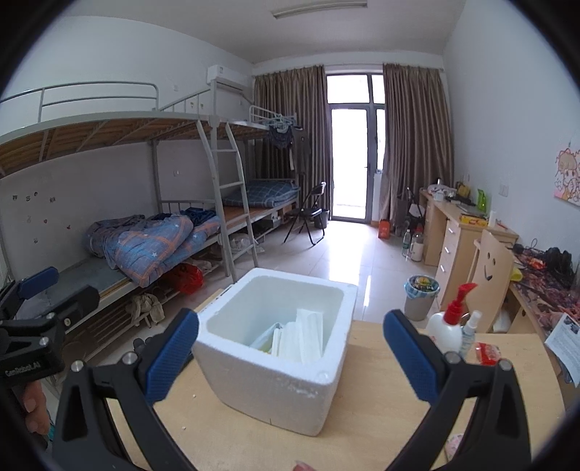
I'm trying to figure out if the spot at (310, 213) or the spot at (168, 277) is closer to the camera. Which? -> The spot at (168, 277)
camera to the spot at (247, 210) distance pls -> 2.01 meters
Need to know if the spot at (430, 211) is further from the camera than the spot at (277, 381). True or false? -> True
